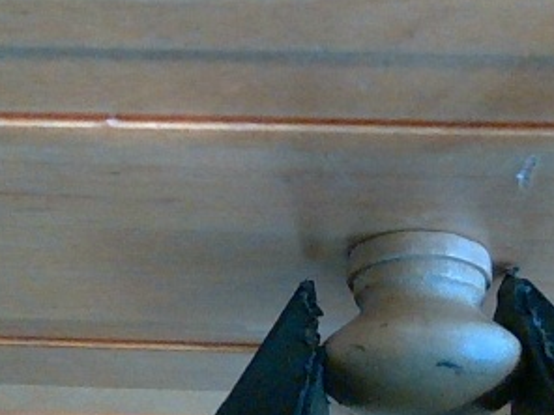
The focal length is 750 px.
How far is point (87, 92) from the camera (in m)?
0.066
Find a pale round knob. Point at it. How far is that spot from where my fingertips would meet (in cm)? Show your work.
Where the fingertips would meet: at (394, 303), depth: about 10.0 cm
Pale round knob: at (423, 348), depth: about 7.9 cm
Forward = object depth - fingertip depth = 7.9 - 10.0 = -2.1 cm
Right of the fingertips: about 0.1 cm
Down from the fingertips: about 0.0 cm
Distance = sqrt(forward^2 + right^2 + down^2) = sqrt((-2.1)^2 + 0.1^2 + 0.0^2) = 2.1 cm
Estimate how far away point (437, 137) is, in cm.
7.0
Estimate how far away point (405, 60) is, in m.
0.062
